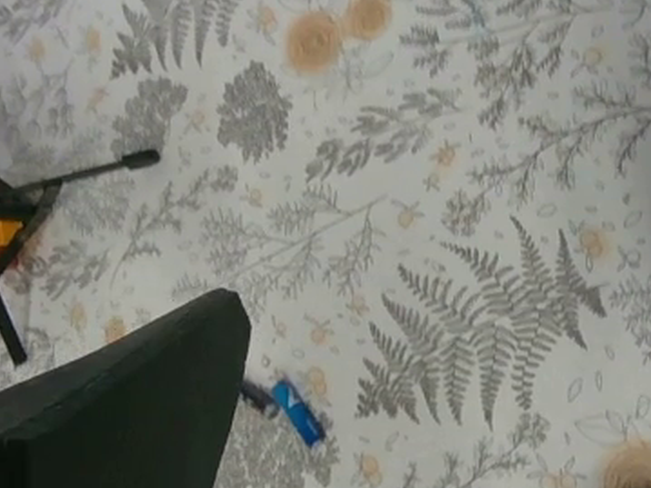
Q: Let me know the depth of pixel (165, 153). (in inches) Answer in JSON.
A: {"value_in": 21.6}
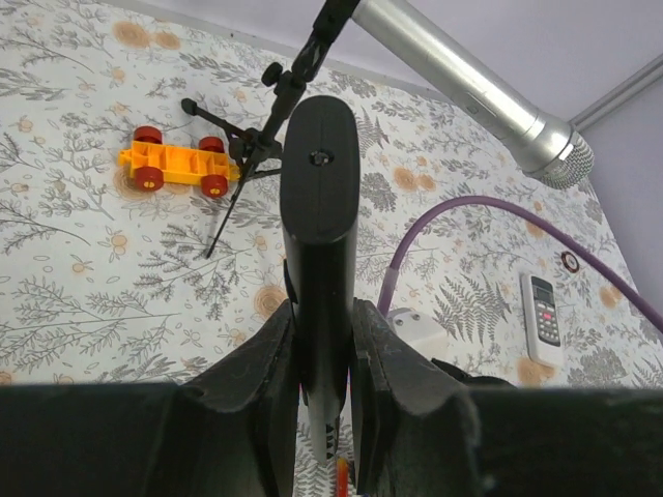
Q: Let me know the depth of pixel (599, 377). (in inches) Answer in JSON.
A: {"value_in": 25.8}
